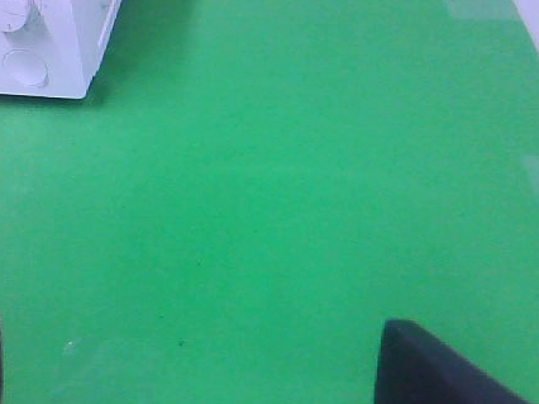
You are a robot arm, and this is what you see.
### Which way should the wrist camera pan, left or right, to push the round dial located at 6,6 out of the image soonest?
Right

### To move the round button located at 23,65 away from the middle of the image, do I slide it left or right?
Left

